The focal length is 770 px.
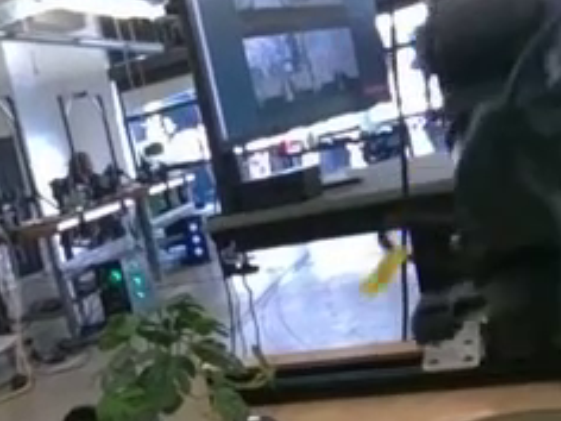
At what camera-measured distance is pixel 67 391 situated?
377.7 centimetres

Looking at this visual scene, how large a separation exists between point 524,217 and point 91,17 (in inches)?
214.88

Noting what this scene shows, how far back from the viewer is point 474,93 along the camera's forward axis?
1.643ft

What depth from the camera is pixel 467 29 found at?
500 millimetres

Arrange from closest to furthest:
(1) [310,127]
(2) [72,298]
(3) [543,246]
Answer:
(3) [543,246] < (1) [310,127] < (2) [72,298]

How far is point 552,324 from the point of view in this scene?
0.47 metres

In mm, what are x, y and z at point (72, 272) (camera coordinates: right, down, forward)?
(-1296, 379, 4677)

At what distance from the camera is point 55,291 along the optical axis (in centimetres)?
472.9

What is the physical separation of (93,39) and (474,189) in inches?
207.81

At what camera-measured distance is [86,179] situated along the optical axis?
200.09 inches

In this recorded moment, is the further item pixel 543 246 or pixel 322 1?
pixel 322 1

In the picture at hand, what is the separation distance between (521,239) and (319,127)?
3.553 feet

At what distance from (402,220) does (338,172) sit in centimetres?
31.2

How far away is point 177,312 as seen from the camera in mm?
754

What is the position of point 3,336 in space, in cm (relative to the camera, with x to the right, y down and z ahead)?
(-166.0, 75.0, 439.2)

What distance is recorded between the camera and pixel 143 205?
16.445 ft

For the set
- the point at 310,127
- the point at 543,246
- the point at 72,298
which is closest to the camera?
the point at 543,246

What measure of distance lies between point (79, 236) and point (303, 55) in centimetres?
365.2

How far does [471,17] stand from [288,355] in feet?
1.62

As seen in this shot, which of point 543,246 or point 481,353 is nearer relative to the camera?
point 543,246

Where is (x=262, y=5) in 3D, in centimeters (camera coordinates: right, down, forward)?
(-3.8, -34.4, 137.6)

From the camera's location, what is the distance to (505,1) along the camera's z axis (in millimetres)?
501
